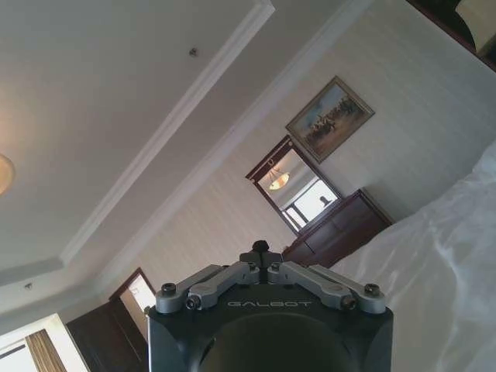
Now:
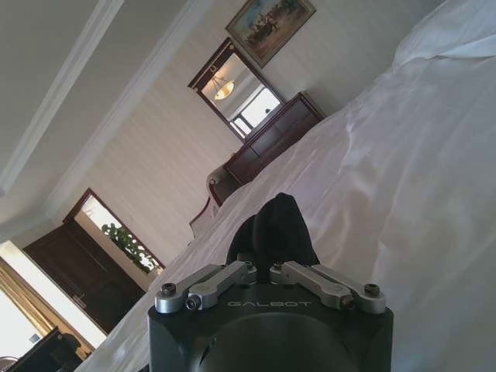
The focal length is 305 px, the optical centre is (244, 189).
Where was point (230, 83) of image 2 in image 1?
[285, 175]
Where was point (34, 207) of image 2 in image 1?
[86, 280]
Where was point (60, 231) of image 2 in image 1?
[104, 308]
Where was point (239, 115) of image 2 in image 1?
[292, 205]
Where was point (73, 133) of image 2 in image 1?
[134, 214]
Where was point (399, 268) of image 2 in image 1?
out of view
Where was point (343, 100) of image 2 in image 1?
[406, 199]
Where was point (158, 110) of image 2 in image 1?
[215, 197]
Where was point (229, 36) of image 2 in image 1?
[289, 133]
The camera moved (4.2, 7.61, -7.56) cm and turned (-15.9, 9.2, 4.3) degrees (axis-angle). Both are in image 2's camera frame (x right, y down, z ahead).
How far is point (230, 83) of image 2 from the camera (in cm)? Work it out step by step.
Match in image 1: (285, 175)
Lens distortion: small
With the camera's turn undone = (285, 175) rotated by (15.9, -9.2, -4.3) degrees = (232, 86)
Parallax in y = 86 - 83 = 3 px, too small to triangulate
Estimated depth ≈ 352.7 cm
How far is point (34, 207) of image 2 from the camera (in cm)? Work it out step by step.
Match in image 1: (86, 280)
Lens distortion: small
With the camera's turn undone = (86, 280) rotated by (15.9, -9.2, -4.3) degrees = (33, 211)
Parallax in y = 211 - 207 = 4 px, too small to triangulate
Estimated depth ≈ 451.9 cm
